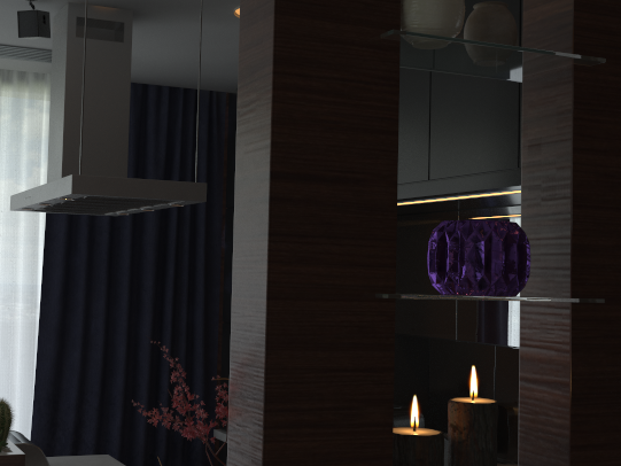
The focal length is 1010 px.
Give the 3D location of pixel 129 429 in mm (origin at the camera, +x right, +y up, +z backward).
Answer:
(-939, -1019, -5210)

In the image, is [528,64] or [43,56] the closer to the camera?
[528,64]

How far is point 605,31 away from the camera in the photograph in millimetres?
1443

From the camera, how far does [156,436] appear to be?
5241 mm

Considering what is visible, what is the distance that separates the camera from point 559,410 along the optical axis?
4.64 ft

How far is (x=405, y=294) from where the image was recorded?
1259 millimetres

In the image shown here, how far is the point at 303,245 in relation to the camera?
48.1 inches

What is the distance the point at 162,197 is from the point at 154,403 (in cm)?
234

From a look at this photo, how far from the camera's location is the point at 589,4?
1433mm

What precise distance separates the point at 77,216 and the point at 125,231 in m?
0.26

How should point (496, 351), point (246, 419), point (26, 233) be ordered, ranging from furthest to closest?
point (26, 233) → point (496, 351) → point (246, 419)

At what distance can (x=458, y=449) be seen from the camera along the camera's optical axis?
53.2 inches

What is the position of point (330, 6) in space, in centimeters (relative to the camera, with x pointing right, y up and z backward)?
(2, 28, -125)

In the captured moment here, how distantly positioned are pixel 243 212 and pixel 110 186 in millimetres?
1929

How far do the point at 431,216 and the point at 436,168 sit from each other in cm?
90

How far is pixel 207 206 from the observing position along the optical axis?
5427mm

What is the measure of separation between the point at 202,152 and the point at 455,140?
84.0 inches

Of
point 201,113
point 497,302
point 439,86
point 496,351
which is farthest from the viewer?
point 201,113

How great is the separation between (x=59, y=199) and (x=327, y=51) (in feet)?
7.15

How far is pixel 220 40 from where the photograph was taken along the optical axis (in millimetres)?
4243

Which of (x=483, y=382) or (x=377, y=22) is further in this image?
(x=483, y=382)

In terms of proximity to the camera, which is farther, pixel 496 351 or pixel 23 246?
pixel 23 246

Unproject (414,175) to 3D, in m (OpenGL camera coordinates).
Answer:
(0.38, 0.21, -3.74)
